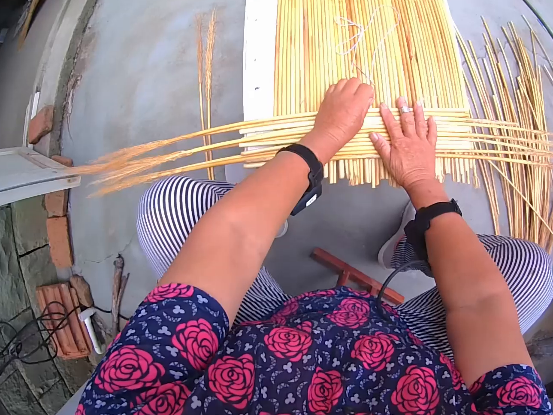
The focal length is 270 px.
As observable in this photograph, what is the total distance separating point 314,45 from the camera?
0.42 m

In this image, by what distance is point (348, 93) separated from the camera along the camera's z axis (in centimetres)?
37.6

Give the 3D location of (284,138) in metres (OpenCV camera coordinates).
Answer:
(0.012, -0.121, 0.455)

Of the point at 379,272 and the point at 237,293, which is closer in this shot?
the point at 237,293

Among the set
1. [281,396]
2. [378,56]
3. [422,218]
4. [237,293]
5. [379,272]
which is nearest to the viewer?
[281,396]

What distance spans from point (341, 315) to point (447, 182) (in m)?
0.62

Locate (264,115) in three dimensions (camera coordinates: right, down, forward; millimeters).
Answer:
(-27, -168, 465)

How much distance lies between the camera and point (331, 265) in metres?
0.71

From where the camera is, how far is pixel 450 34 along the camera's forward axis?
1.206ft

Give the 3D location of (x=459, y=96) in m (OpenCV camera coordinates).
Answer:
(0.341, -0.229, 0.390)

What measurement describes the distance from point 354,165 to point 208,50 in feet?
1.92

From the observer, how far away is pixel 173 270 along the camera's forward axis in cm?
22.6

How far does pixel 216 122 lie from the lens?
0.72 metres

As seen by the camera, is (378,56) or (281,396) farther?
(378,56)

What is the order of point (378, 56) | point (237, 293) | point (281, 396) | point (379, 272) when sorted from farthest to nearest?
point (379, 272)
point (378, 56)
point (237, 293)
point (281, 396)

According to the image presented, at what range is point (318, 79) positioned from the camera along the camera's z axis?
43.4 cm

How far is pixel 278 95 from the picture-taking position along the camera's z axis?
0.45m

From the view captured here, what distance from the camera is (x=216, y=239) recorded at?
0.24m

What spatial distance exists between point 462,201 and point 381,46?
1.766 feet

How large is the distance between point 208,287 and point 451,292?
26.9cm

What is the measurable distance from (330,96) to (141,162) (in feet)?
1.29

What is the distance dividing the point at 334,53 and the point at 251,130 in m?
0.21
